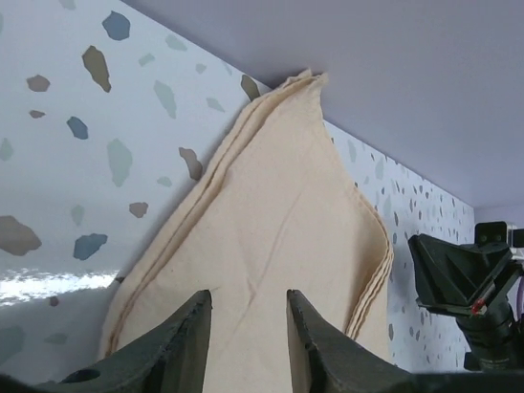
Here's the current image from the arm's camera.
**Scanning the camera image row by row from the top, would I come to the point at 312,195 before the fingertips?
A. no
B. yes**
B

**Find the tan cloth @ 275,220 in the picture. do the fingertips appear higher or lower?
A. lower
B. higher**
A

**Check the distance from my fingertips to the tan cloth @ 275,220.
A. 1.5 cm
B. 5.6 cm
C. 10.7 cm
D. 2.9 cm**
C

